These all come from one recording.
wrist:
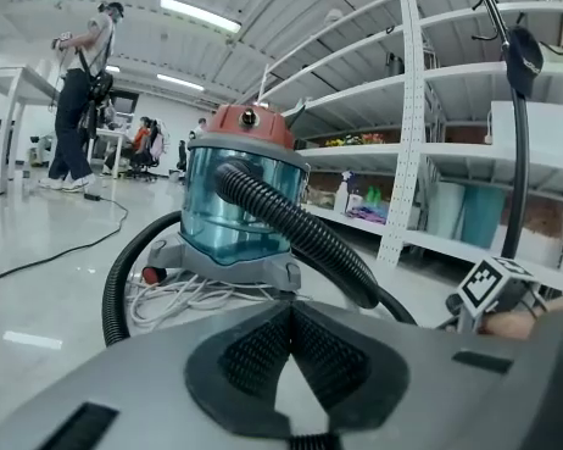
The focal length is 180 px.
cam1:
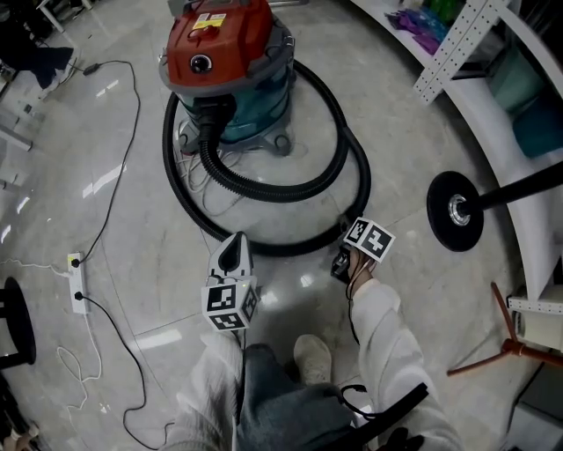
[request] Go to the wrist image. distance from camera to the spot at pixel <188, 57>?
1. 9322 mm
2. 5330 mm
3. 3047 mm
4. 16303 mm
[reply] 3.
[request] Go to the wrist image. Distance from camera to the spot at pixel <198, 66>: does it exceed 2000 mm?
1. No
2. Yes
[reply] 2.
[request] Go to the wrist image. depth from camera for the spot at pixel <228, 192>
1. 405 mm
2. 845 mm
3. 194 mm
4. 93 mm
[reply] 3.
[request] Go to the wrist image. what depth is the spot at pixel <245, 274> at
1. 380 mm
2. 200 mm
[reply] 1.
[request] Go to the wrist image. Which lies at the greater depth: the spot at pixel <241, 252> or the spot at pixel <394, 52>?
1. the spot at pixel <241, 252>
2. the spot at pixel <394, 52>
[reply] 2.
